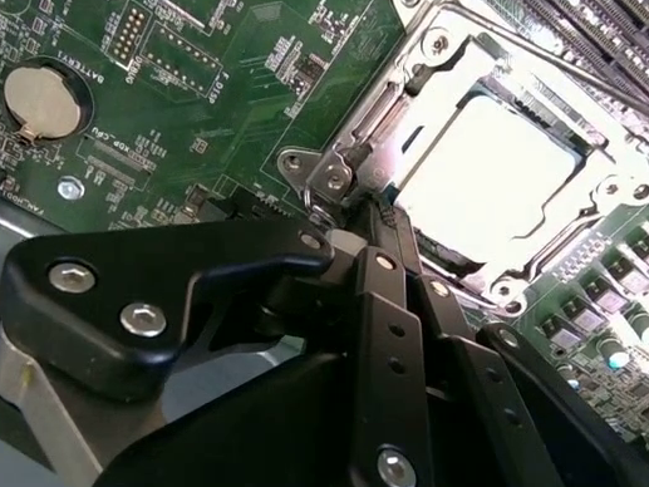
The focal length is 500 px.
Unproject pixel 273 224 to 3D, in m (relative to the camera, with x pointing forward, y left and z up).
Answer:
(0.114, 0.012, 0.004)

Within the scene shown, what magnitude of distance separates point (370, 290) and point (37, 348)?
0.06 m

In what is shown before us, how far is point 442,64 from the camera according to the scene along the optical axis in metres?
0.13

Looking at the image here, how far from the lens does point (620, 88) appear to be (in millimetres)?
136

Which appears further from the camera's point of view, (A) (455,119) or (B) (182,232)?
(A) (455,119)

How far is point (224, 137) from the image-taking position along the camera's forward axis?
0.15 m

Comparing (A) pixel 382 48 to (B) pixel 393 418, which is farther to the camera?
(A) pixel 382 48

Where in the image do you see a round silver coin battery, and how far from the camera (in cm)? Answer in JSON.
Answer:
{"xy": [40, 101], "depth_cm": 13.9}

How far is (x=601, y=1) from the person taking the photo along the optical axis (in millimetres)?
125

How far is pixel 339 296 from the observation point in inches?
4.39

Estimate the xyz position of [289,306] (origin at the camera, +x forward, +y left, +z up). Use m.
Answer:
(0.110, 0.008, -0.014)

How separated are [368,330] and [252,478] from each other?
0.03 metres

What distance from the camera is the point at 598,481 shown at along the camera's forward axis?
0.09m

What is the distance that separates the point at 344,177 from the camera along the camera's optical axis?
147 mm

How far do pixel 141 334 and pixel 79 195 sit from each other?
4.08 inches

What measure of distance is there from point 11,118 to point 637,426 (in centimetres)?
26.1

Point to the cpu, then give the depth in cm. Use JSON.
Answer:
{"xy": [487, 170], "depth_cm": 14.2}

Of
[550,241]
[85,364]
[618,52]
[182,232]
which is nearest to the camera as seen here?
[85,364]

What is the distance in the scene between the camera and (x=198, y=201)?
15.9 centimetres
